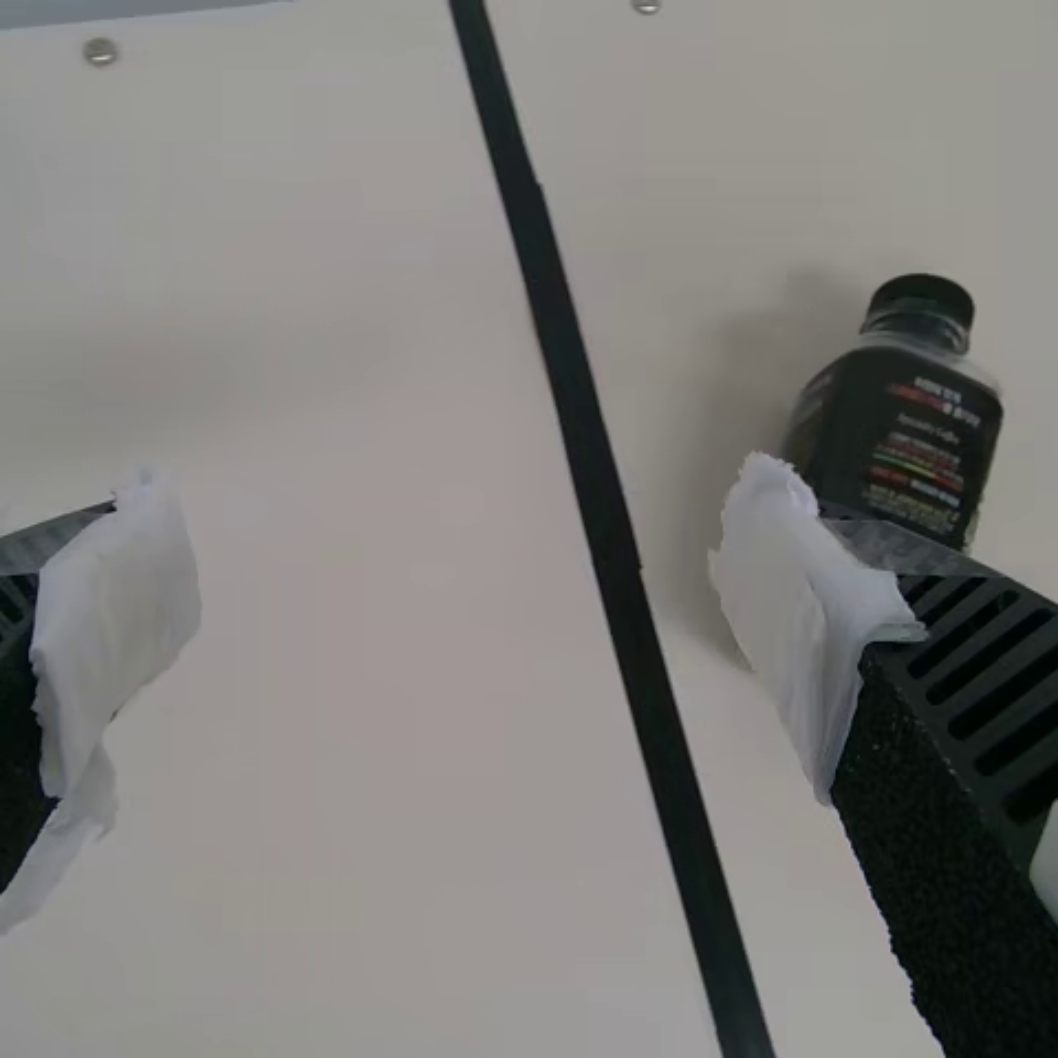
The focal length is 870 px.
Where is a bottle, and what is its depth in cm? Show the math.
Pixel: (893, 428)
Endpoints: (817, 378), (998, 426)
Size in the image = √((998 - 817)² + (426 - 378)²) = 187 px
Physical size ≈ 6.5 cm
Depth = focal length · physical size / size in the image = 870 · 6.5 / 187 = 30.2 cm
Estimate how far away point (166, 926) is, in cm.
29.9
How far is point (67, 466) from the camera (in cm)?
33.2
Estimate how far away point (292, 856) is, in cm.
30.9
